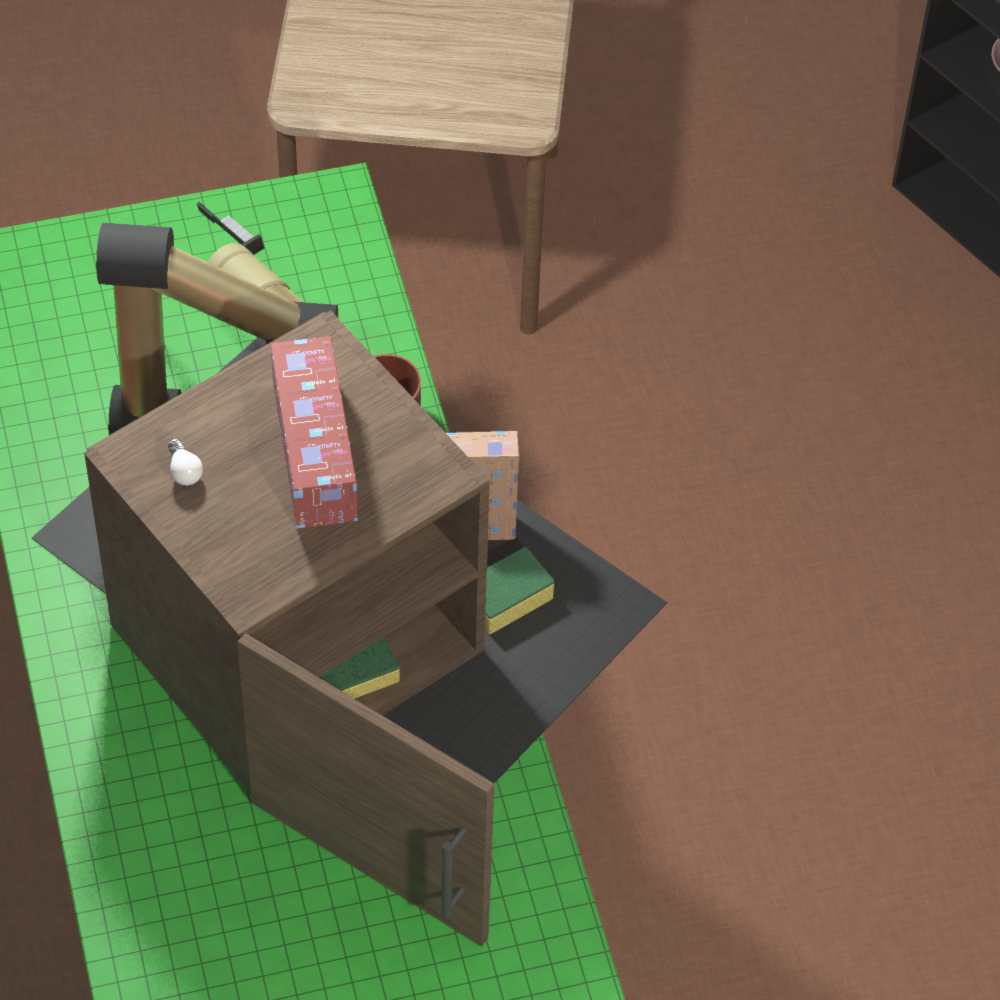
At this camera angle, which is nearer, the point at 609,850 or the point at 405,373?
the point at 405,373

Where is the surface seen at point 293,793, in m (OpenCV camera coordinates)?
(-0.238, 0.338, 3.463)

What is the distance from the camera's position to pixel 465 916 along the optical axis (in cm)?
342.0

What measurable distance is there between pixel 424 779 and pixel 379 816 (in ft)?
0.514

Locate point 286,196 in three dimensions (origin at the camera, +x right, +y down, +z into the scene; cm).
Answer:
(-29.2, -41.5, 410.9)

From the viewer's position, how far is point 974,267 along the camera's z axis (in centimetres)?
495.2

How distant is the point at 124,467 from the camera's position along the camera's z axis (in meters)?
3.395

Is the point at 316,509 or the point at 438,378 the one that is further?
the point at 438,378

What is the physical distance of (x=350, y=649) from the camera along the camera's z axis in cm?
346.6

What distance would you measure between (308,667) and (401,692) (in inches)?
8.48

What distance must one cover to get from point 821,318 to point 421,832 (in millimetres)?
1795

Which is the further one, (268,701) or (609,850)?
(609,850)

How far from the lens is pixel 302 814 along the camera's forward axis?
3491 millimetres

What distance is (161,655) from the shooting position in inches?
140.80

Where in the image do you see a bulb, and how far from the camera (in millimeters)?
(184,464), 3355 millimeters

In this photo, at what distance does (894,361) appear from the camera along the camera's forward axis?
4.835 m

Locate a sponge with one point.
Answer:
(515, 589)

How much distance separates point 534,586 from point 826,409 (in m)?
1.206

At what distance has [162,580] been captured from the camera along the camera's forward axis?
340.7 centimetres
